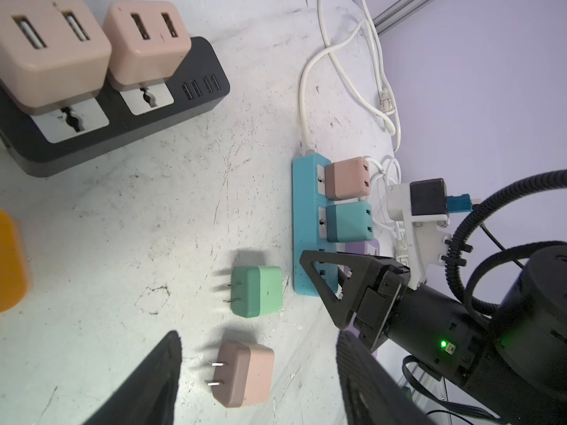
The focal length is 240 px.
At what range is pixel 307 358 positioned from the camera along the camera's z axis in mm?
292

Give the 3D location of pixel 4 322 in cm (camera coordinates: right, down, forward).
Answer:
(-15.6, 5.8, 12.1)

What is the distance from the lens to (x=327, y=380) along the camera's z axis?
0.313 meters

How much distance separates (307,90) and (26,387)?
1.297 ft

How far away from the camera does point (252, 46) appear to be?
11.30 inches

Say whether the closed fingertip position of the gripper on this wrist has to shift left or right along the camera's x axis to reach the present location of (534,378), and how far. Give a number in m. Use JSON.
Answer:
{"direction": "right", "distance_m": 0.151}

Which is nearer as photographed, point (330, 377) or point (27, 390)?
point (27, 390)

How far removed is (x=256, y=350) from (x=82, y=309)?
0.447ft

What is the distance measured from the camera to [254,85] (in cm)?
28.1

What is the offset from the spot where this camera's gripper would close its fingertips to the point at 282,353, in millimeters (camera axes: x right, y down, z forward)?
(6, 95, 171)

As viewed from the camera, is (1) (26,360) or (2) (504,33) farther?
(2) (504,33)

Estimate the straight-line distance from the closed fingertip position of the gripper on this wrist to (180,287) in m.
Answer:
0.126

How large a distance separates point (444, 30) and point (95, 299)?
0.771 m

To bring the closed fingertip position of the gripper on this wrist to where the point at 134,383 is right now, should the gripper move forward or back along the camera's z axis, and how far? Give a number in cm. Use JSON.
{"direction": "back", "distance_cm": 3.0}

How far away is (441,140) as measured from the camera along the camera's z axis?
23.03 inches

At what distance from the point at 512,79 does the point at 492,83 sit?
0.029 m

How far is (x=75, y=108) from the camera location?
13.0 cm

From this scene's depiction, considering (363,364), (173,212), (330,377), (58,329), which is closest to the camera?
(363,364)

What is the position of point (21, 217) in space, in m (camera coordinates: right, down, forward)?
(-0.156, 0.003, 0.130)

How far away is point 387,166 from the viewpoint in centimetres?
51.2

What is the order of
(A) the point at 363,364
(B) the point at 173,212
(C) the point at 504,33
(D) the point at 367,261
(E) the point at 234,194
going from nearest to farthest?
(A) the point at 363,364, (B) the point at 173,212, (D) the point at 367,261, (E) the point at 234,194, (C) the point at 504,33

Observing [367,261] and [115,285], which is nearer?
[115,285]

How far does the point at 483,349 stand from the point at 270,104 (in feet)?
0.953

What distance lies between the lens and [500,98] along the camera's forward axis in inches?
20.40

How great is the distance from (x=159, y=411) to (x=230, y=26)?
1.053 feet

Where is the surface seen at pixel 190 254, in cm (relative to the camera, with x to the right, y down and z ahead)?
(-8.2, 3.4, 20.2)

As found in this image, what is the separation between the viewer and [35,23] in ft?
0.289
